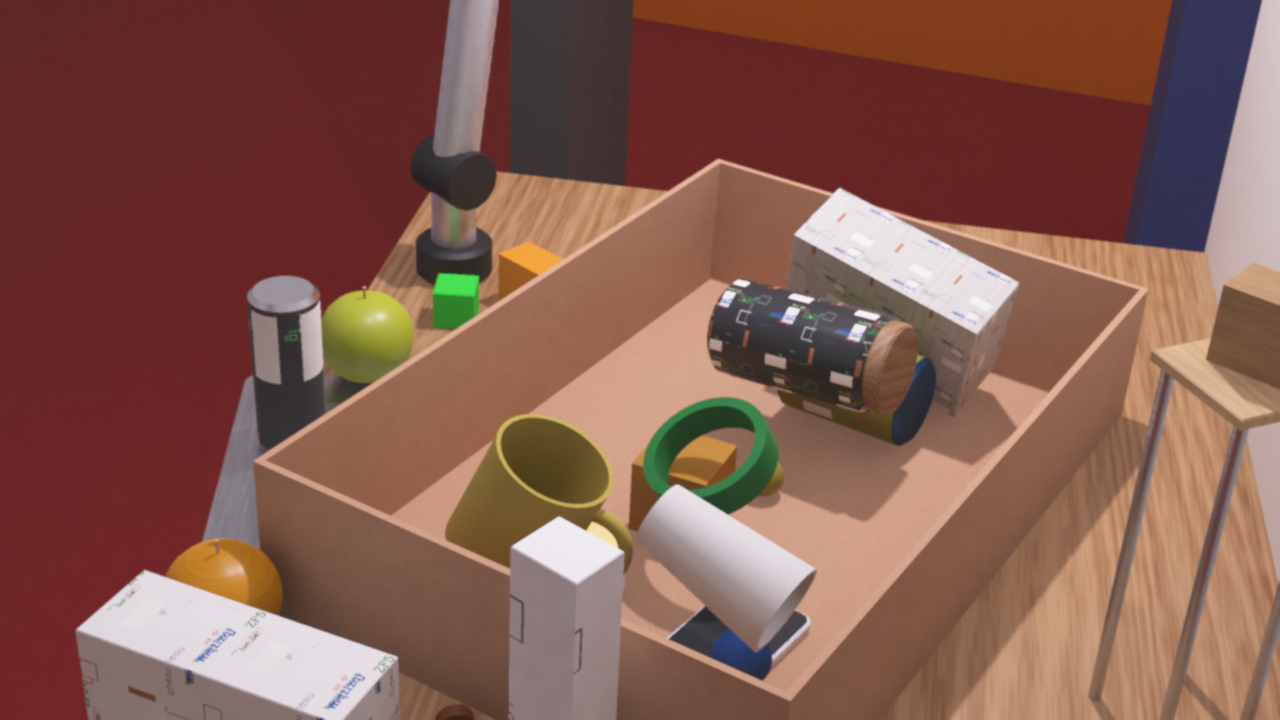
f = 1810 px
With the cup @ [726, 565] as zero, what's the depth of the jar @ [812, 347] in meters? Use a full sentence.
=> Compared with the cup @ [726, 565], the jar @ [812, 347] is farther from the lens by 0.23 m.
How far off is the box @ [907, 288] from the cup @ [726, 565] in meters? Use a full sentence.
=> From the cup @ [726, 565] to the box @ [907, 288] it is 0.38 m.
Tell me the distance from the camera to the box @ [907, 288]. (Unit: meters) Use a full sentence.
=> Seen from the camera, the box @ [907, 288] lies at a depth of 1.43 m.
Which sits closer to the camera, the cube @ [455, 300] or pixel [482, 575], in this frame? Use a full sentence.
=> Of pixel [482, 575] and the cube @ [455, 300], the one nearer the lens is pixel [482, 575].
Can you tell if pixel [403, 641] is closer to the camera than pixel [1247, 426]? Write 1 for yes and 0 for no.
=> 0
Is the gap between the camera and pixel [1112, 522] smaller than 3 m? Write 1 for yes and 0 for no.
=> 1
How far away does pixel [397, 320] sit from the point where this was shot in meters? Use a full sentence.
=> The camera depth at pixel [397, 320] is 1.47 m.
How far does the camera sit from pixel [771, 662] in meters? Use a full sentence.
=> Pixel [771, 662] is at a depth of 1.17 m.
